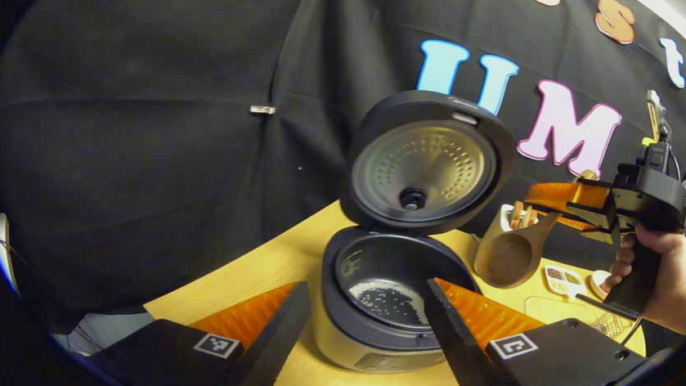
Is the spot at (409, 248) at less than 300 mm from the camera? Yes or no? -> No.
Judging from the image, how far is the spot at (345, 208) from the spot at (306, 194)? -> 643 mm.
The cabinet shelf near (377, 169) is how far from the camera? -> Cabinet shelf not visible.
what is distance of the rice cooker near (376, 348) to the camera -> 222 mm.
